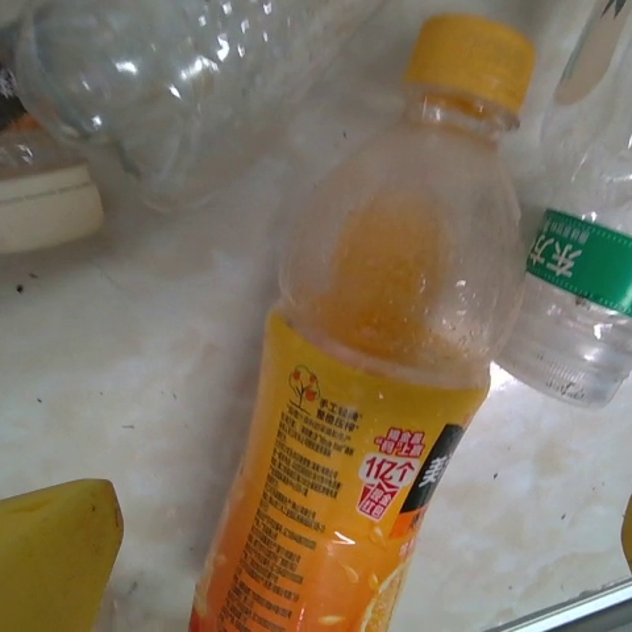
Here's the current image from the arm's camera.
Which vertical edge of the picture, right or left, is nearest to the green-labelled bottle at column 615, row 263?
Answer:
Right.
Should the gripper head right in the camera's view if it wants to get sideways closer to the white cap at column 28, row 204?
Answer:
No.
Fill the blank with right or left so the sentence is correct for the camera view: 'The gripper is not to the ___ of the white cap at column 28, row 204.'
Answer:
Left.
False or true: from the camera, it is false that the orange bottle at column 377, row 396 is left of the green-labelled bottle at column 615, row 263?
Answer:
False.
Sliding a ruler held flat across the picture from its top edge downward, which of the green-labelled bottle at column 615, row 263 or the orange bottle at column 377, row 396 does the ruler reach first?
Answer:
The green-labelled bottle.
